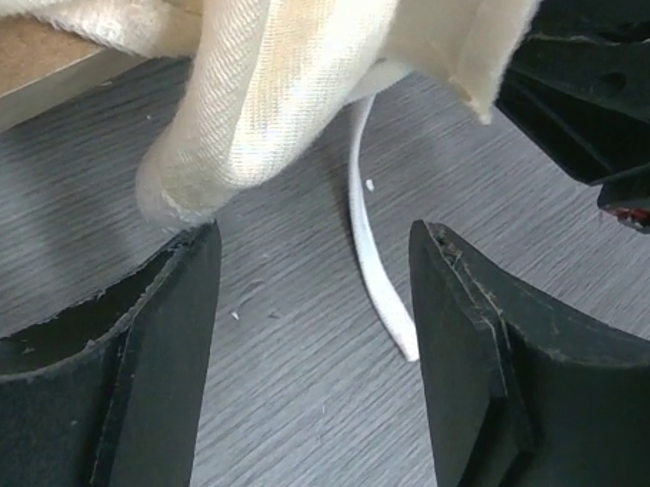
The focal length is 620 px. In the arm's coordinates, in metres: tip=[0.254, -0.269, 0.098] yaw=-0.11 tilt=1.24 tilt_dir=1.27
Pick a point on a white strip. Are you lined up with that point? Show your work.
White strip: pixel (383, 297)
Where the gripper would land, going straight down: (205, 273)
Gap right in the picture ~ 0.076 m
Gap up in the picture ~ -0.005 m
Picture right, in the arm's axes = (cos(yaw), sin(yaw)) = (cos(-0.11), sin(-0.11)) = (0.994, -0.110)
Picture up, in the arm's axes = (-sin(yaw), cos(yaw)) = (0.110, 0.994)
Move = gap right * picture right + gap up * picture up = 0.076 * (0.994, -0.110) + (-0.005) * (0.110, 0.994) = (0.075, -0.013) m
Goal = tip + move = (0.254, -0.269) + (0.075, -0.013) = (0.329, -0.282) m
Distance to move = sqrt(0.075**2 + (-0.013)**2) = 0.076 m
Lined up (within 0.02 m)? 0.076 >= 0.02, so no
